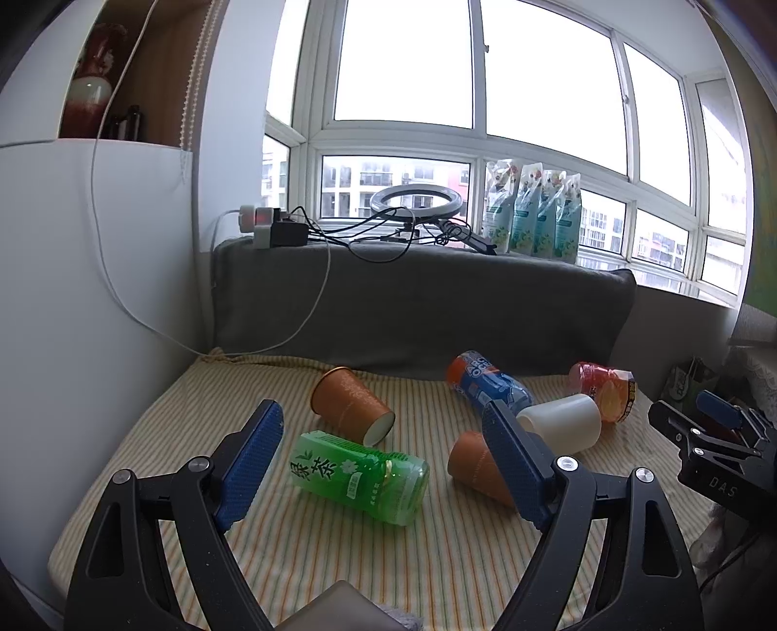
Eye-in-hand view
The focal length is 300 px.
A robot must accept the correct claim about distance to the camera. Which does it accept: the red-orange cup at (341, 399) is nearer or the green tea bottle at (384, 485) is nearer?
Answer:
The green tea bottle is nearer
Looking through the back of a transparency of this image, is the green tea bottle at (384, 485) on the right or left of the white cup at (567, 423)?
Answer:
Right
Turning the photo upside down by flipping it top to bottom, on which side would the white cup at (567, 423) appear, left or right?
Answer:
Right
